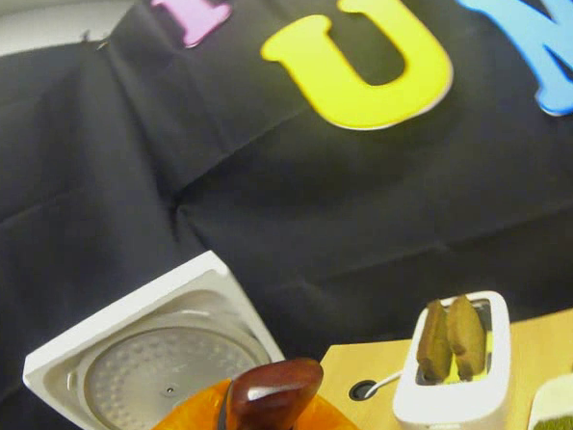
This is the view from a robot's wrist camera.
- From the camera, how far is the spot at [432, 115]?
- 48.6 cm
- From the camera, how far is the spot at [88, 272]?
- 81.2 cm
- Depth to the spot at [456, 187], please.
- 50.4 cm
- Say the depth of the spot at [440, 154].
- 50.2 cm
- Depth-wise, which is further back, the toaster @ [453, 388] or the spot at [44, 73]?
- The spot at [44, 73]
